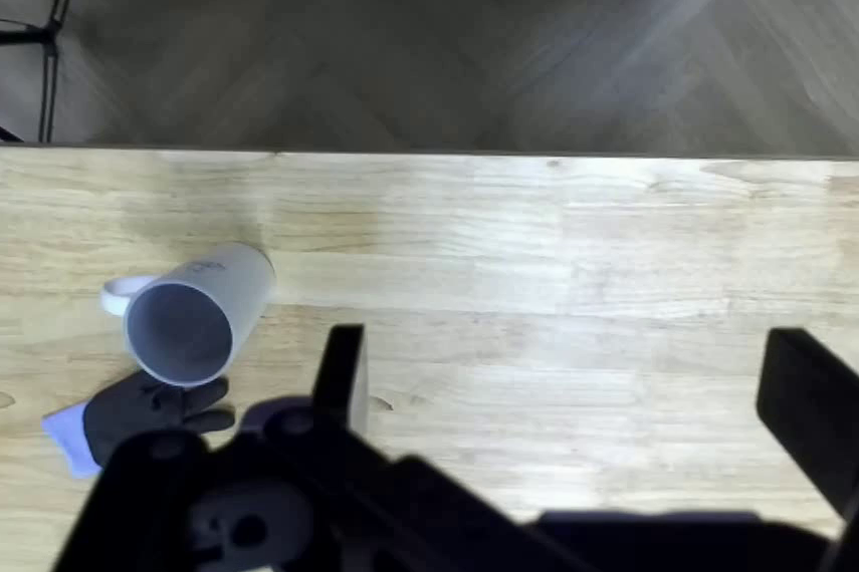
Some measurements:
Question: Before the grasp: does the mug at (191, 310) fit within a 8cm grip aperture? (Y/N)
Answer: N

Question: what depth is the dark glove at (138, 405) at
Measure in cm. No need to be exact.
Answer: 69cm

